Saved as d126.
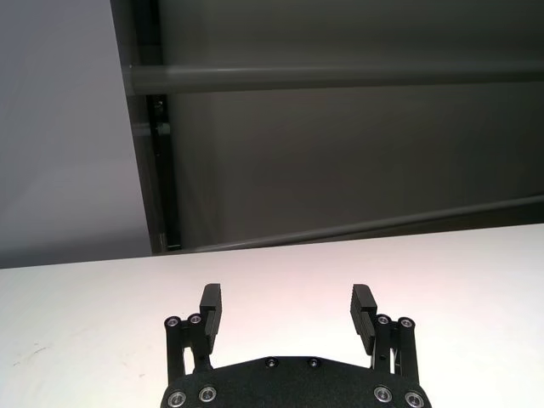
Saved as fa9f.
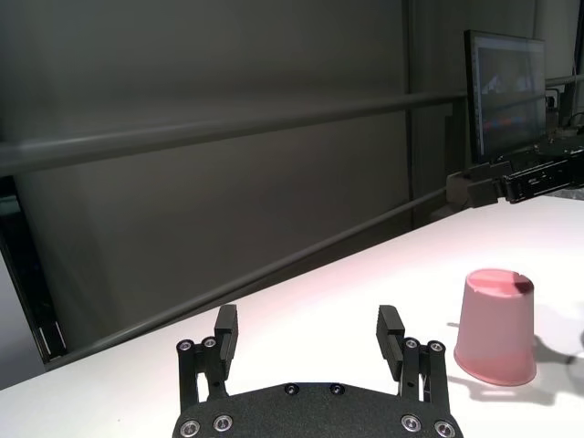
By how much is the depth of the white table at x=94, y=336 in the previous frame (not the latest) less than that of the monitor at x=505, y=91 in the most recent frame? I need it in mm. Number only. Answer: 840
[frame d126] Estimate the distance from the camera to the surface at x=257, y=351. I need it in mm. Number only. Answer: 283
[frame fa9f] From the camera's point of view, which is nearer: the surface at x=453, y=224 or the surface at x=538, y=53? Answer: surface at x=453, y=224
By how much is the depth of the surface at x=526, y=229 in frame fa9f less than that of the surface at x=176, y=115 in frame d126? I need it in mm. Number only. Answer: 183
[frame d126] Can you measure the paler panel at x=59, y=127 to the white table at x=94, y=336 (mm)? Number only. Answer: 267
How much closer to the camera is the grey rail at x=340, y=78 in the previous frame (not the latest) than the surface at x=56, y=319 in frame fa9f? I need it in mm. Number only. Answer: 131
